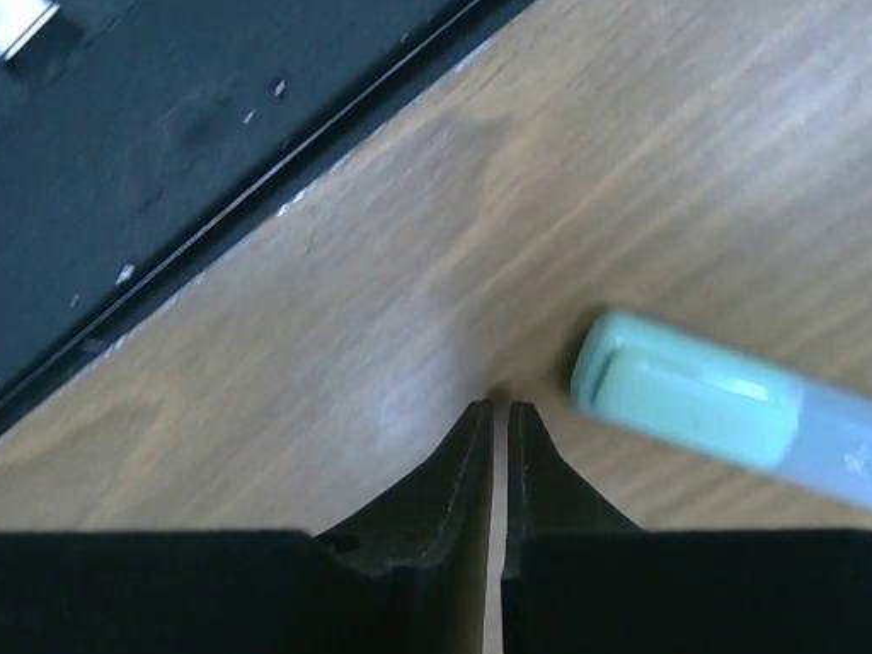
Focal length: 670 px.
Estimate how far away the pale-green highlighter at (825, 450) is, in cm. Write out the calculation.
Real span ≈ 2.2 cm
Edge pixels: (813, 487), (845, 392)
Span in pixels = √((845 − 813)² + (487 − 392)²) = 100 px
Depth = focal length × real span ÷ span in pixels = 670 × 2.2 ÷ 100 = 14.7 cm
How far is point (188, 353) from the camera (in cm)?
15.7
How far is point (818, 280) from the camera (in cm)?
14.3
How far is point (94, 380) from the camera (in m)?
0.161
